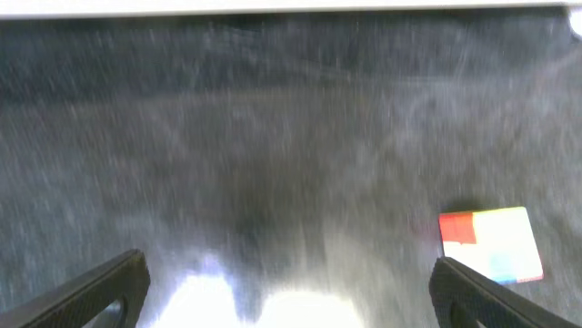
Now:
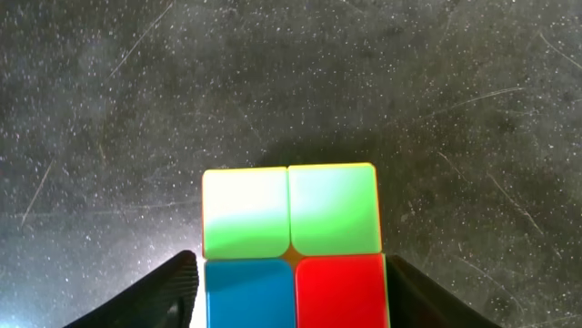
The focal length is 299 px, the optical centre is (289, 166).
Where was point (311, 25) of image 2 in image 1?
[461, 130]
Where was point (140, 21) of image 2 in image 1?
[385, 124]
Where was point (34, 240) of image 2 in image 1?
[352, 230]
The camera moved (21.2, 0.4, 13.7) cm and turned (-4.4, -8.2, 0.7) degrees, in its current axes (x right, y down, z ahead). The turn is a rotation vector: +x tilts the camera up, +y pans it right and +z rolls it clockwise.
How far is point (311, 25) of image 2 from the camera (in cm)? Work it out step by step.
In image 1: (461, 130)
Lens distortion: small
Corrected for the turn = (461, 130) rotated by (4.4, 8.2, -0.7) degrees = (526, 99)
Disparity in x = 526 − 311 = 215 px
Pixels from centre = 526 − 289 = 237 px
Depth = (focal length × move right − pixels from centre × move ahead) / disparity = (299 × 21.2 − 237 × 13.7) / 215 = (6338.8 − 3246.9) / 215 = 3091.9 / 215 = 14.4 cm
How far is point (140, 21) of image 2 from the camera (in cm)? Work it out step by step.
In image 1: (385, 124)
Lens distortion: small
Corrected for the turn = (385, 124) rotated by (4.4, 8.2, -0.7) degrees = (436, 95)
Disparity in x = 436 − 140 = 296 px
Pixels from centre = 436 − 289 = 147 px
Depth = (focal length × move right − pixels from centre × move ahead) / disparity = (299 × 21.2 − 147 × 13.7) / 296 = (6338.8 − 2013.9) / 296 = 4324.9 / 296 = 14.6 cm
